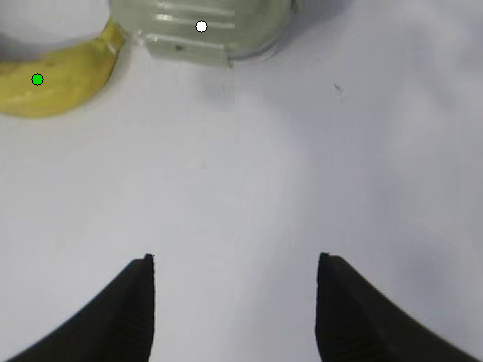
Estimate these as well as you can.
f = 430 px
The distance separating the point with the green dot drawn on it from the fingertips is 0.212 m.
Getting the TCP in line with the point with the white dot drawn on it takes 0.014 m left and 0.060 m up.
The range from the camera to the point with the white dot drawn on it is 0.226 m.
